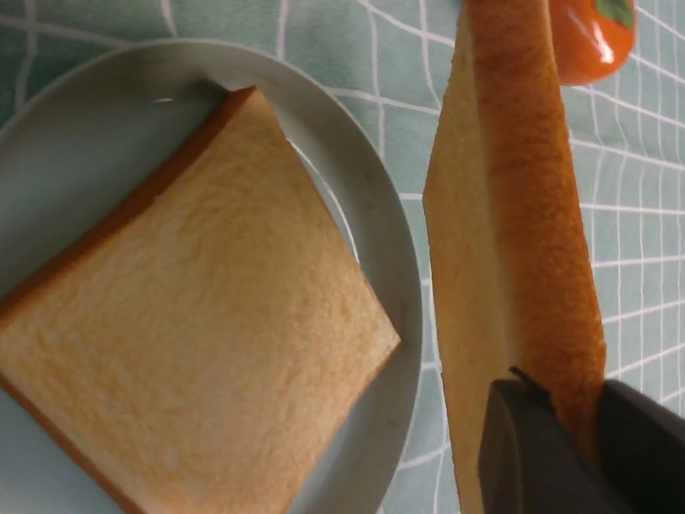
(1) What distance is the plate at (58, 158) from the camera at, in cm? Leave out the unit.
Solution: 16.7
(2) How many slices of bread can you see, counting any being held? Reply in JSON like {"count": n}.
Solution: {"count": 2}
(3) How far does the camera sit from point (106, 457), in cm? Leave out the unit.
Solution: 16.0
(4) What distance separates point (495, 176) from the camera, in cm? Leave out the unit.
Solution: 13.1
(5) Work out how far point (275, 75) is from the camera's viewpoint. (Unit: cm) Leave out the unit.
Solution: 21.8
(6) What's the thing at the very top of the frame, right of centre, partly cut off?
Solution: a shiny red-orange, rounded item with a green patch
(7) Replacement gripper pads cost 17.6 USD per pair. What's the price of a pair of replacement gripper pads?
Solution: 17.6 USD
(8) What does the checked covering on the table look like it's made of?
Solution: It looks like woven cloth.
